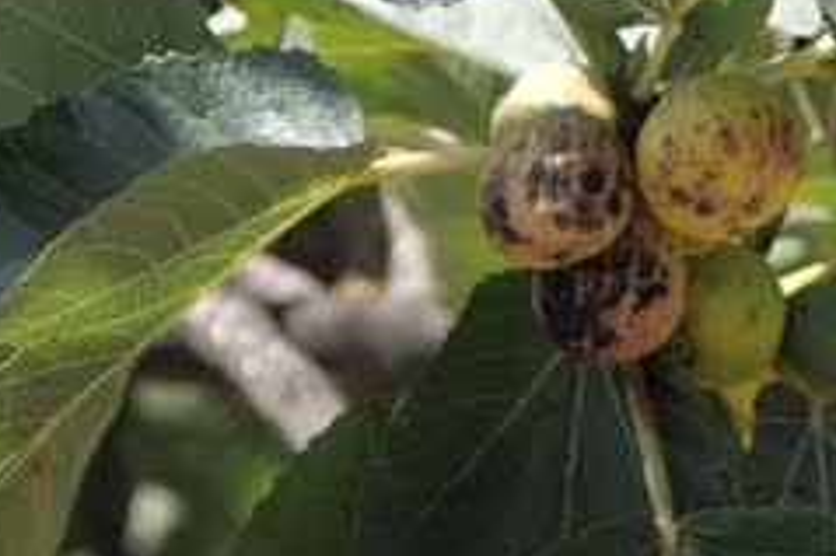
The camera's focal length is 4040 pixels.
Tell me the distance between the yellow ripening fig at (718, 155) and the spotted rotting fruit at (557, 183).
It comes to 1.5 inches.

Give the depth of the spotted rotting fruit at (557, 183) relative to the camera.
Depth: 37.4 inches.

distance from camera to the yellow ripening fig at (718, 155)?
Looks like 37.3 inches.

